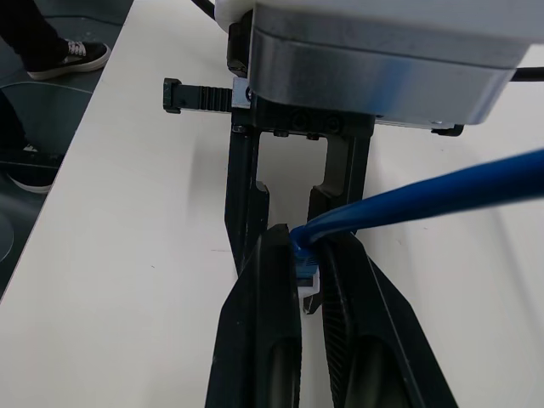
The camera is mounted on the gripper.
### Which is further into the scene, the spot at (353, 317) or the spot at (513, 310)?
the spot at (513, 310)

### I need to know: is the spot at (501, 271) nearer the camera than the spot at (458, 104) is? Yes or no?
no

### Please tell me whether the spot at (240, 340) or the spot at (258, 218) is farther from the camera.
the spot at (258, 218)

### what's the real distance the spot at (258, 218) to the spot at (501, 271)
No need to be exact.
0.13 metres

